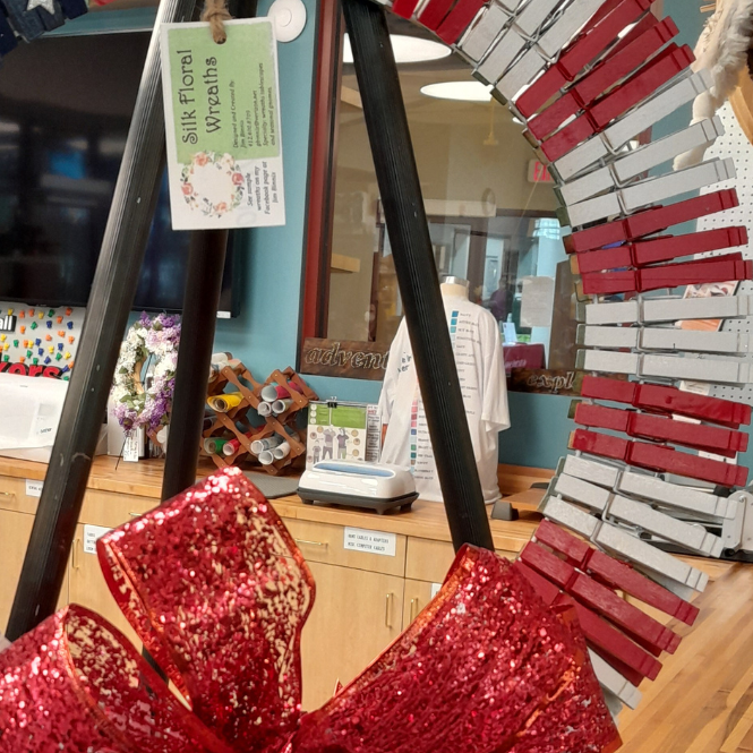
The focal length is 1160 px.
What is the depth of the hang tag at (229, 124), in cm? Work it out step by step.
Edge pixels: (228, 20), (238, 228)
Actual size: about 11.9 cm
Apparent size = sqrt((238 - 228)^2 + (228 - 20)^2) = 208 px
Depth = focal length * actual size / apparent size = 1160 * 11.9 / 208 = 66.4 cm
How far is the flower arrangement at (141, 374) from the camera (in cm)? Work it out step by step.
Edge pixels: (162, 313), (148, 433)
Actual size: about 38.8 cm
Apparent size = sqrt((162 - 148)^2 + (433 - 313)^2) = 121 px
Depth = focal length * actual size / apparent size = 1160 * 38.8 / 121 = 372.0 cm
